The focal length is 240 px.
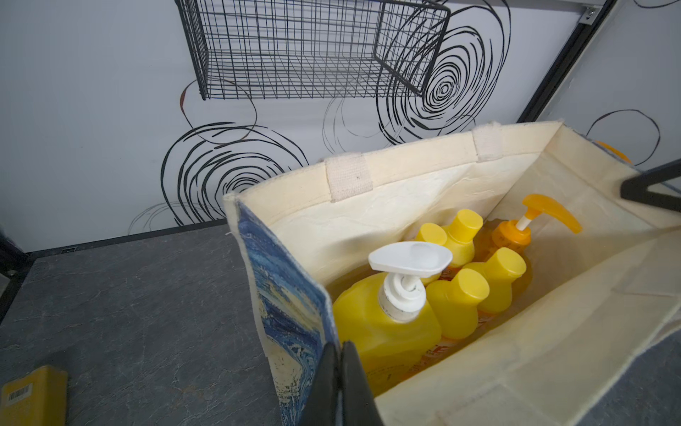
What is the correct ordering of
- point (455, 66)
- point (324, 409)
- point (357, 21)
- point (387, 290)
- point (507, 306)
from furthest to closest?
1. point (455, 66)
2. point (357, 21)
3. point (507, 306)
4. point (387, 290)
5. point (324, 409)

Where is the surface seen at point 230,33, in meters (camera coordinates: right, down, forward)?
(-0.155, -0.244, 0.340)

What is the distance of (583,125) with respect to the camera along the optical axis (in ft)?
1.888

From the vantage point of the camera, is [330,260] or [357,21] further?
[357,21]

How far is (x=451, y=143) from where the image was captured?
9.23 inches

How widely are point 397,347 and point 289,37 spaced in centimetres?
41.9

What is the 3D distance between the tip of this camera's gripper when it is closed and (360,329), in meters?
0.115

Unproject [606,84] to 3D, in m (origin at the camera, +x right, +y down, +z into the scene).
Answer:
(0.595, -0.273, 0.528)

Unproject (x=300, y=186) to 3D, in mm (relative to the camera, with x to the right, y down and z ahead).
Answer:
(-29, -21, 185)

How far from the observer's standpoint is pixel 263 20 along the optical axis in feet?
1.130

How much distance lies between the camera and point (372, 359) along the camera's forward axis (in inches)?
7.67

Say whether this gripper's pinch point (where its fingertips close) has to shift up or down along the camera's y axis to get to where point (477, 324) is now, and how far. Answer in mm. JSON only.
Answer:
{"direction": "down", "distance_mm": 45}

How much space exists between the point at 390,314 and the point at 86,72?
0.498 meters

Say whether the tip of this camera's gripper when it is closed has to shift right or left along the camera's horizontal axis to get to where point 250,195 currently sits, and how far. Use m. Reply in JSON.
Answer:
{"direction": "left", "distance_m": 0.061}

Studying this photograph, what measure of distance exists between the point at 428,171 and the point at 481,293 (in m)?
0.112

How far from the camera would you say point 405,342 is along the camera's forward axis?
0.639 ft

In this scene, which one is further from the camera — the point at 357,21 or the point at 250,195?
the point at 357,21

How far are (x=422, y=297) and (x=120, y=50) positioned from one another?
48.3 cm

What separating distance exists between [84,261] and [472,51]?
0.853 meters

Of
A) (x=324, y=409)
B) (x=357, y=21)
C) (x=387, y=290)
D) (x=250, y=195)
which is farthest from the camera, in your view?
(x=357, y=21)

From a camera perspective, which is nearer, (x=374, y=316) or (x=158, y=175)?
(x=374, y=316)

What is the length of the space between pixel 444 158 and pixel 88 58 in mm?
481

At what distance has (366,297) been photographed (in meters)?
0.211

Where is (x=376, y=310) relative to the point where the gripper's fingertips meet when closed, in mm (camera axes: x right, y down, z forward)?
(32, 26, 108)

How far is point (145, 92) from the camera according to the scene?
0.372 meters

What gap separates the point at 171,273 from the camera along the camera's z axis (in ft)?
1.437

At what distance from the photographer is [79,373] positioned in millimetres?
329
